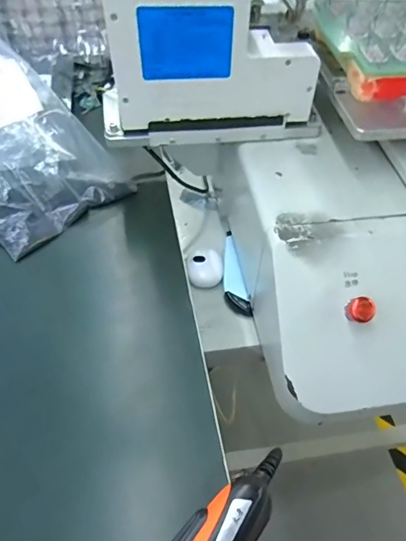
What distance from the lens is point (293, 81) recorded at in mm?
458

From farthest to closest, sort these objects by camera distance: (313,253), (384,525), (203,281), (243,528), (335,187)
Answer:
(384,525) → (203,281) → (335,187) → (313,253) → (243,528)

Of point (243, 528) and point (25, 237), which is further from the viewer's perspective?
point (25, 237)

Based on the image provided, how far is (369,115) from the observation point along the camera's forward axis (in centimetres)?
45.9

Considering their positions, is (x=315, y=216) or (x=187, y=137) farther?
(x=187, y=137)

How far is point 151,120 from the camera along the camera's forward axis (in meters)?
0.466

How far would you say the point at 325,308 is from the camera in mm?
396

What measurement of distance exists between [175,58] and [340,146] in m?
0.201

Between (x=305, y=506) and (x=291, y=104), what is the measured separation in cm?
89.3

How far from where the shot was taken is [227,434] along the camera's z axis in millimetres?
954

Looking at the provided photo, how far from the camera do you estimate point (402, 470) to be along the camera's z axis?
1.007 m

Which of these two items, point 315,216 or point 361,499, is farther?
point 361,499

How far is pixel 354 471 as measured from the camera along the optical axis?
3.233ft

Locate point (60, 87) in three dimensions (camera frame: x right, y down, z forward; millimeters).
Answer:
(-201, -256, 663)

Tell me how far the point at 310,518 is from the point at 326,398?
0.736 m

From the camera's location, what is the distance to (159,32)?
410 mm

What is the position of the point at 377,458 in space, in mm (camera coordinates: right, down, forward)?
(441, 475, 997)

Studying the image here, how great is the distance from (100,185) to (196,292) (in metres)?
0.171

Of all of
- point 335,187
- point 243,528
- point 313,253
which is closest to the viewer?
point 243,528

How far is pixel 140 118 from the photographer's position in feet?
1.522

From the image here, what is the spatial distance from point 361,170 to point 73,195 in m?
0.324

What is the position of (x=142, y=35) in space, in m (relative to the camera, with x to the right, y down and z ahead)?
(-0.052, -0.203, 0.410)

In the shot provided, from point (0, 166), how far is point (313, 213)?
1.098 feet
